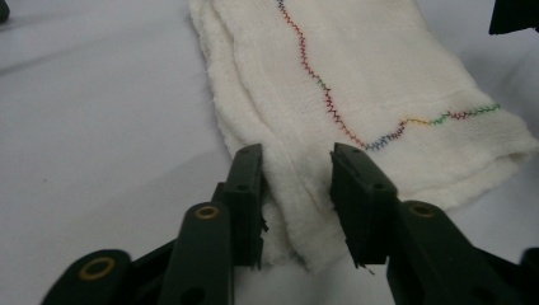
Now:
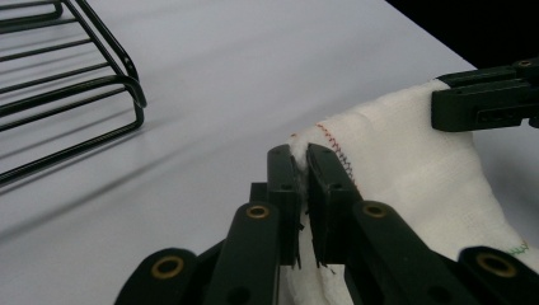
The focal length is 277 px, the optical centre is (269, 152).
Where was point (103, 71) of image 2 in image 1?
out of view
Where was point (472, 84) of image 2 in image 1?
moved
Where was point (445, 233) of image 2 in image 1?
[403, 159]
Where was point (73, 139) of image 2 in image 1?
out of view
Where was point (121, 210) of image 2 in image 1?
out of view
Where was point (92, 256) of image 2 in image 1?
out of view
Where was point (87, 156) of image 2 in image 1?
out of view
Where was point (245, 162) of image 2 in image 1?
[154, 71]
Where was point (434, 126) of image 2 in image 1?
moved
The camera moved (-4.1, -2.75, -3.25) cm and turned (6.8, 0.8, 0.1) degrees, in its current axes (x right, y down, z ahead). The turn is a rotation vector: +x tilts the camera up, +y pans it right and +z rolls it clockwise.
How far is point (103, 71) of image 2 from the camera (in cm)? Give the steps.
Same point in image 1: out of view, so can't triangulate
Depth ≈ 17.1 cm
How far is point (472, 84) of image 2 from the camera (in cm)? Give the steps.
Same point in image 1: it moved, so can't triangulate
Depth ≈ 14.8 cm
